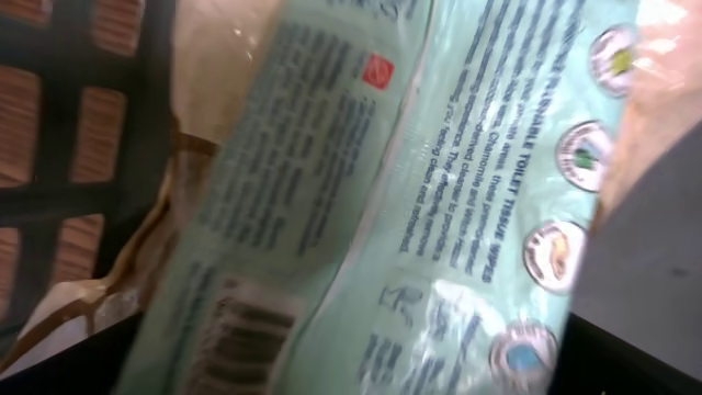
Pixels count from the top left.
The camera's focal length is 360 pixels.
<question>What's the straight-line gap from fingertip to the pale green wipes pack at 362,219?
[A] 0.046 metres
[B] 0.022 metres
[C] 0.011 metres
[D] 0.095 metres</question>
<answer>A</answer>
